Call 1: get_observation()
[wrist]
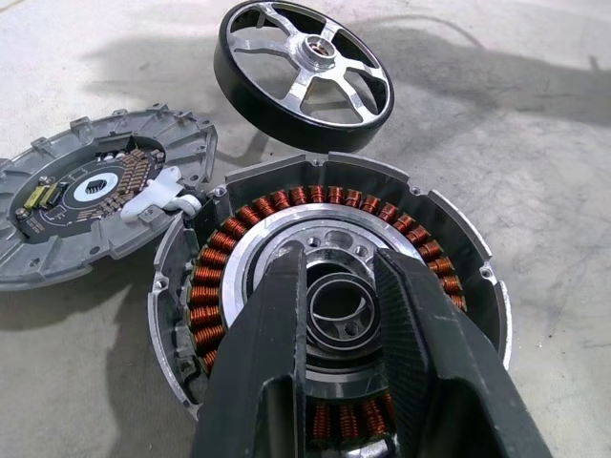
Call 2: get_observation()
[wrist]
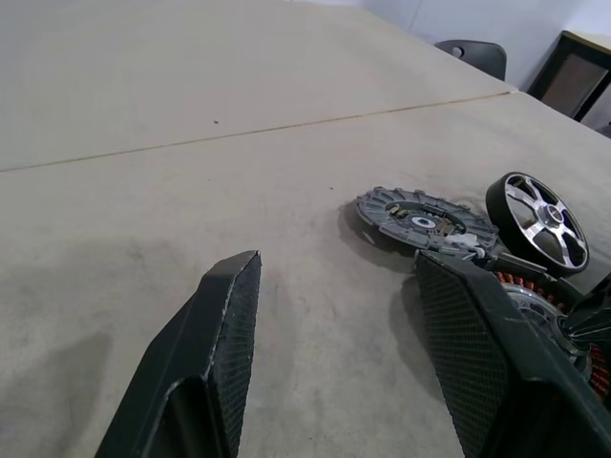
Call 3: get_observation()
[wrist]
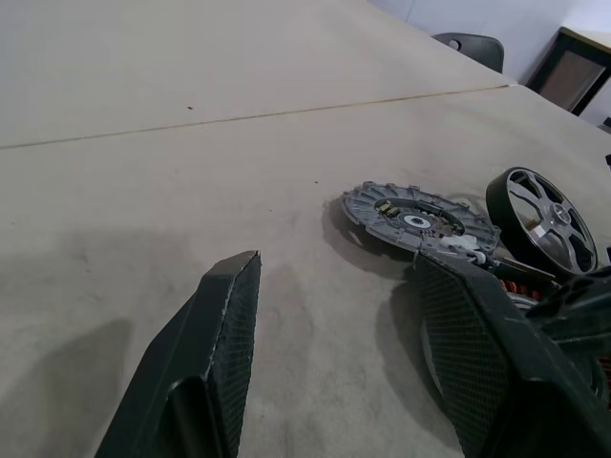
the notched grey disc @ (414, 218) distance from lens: 8.5 inches
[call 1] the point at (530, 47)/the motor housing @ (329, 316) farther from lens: the point at (530, 47)
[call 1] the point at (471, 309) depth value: 4.5 inches
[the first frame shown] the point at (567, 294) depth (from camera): 5.2 inches
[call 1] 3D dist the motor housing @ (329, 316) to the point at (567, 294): 3.5 inches
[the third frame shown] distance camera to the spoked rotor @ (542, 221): 8.7 inches
